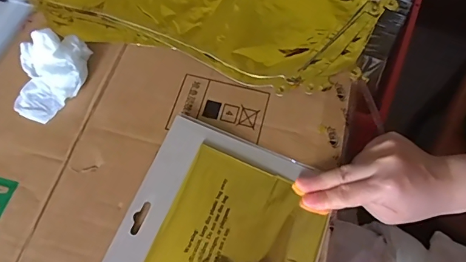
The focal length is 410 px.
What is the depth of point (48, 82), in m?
0.385
